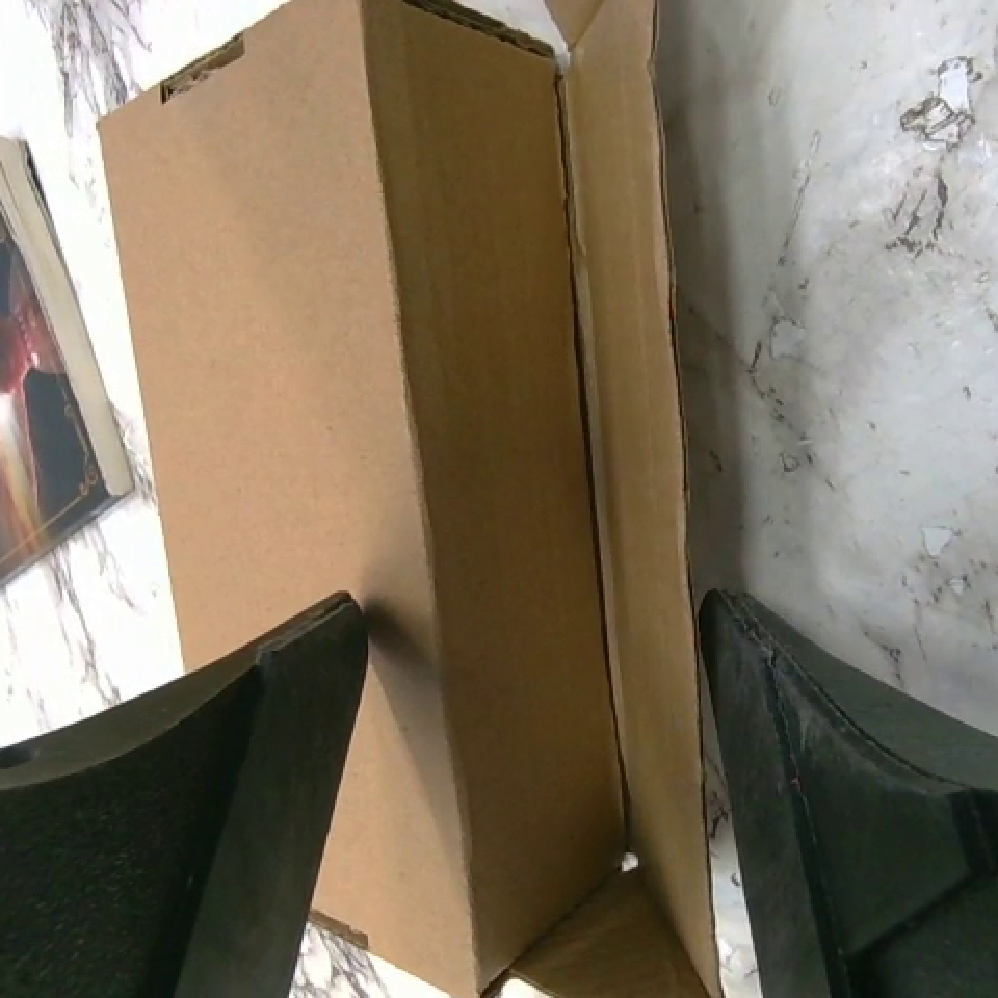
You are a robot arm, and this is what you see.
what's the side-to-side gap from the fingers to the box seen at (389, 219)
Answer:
Left 2.2cm
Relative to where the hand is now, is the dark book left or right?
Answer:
Left
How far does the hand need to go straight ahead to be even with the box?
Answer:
Approximately 3.8cm
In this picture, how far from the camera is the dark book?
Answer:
Approximately 34.4cm
